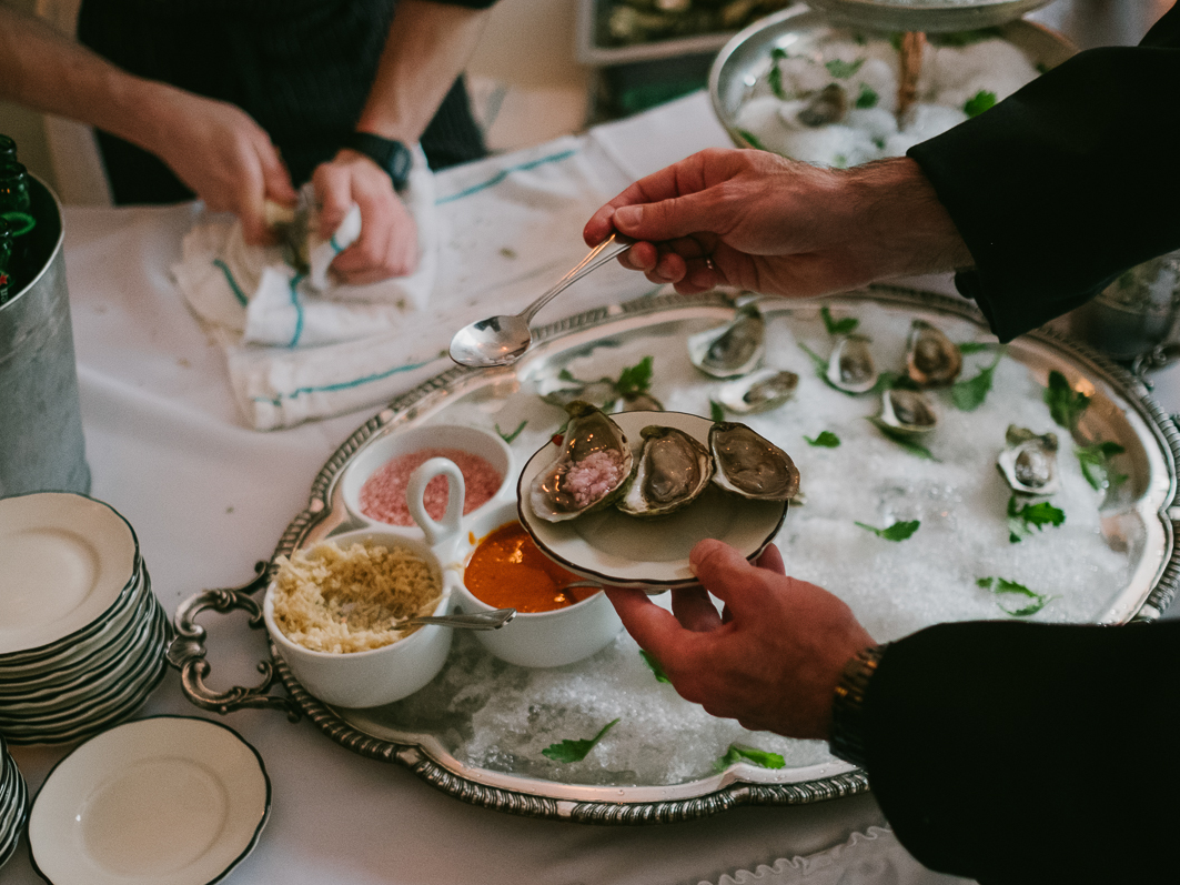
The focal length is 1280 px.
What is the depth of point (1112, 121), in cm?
70.7
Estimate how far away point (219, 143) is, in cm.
102.3
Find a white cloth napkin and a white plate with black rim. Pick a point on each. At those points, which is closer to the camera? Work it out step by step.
White cloth napkin: at (403, 333), depth ≈ 100.1 cm
White plate with black rim: at (646, 536), depth ≈ 69.7 cm
Comparison: 69.7 < 100.1
Closer to the camera: white plate with black rim
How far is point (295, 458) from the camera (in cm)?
91.0
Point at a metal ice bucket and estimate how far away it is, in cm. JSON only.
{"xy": [1162, 295], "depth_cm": 90.9}
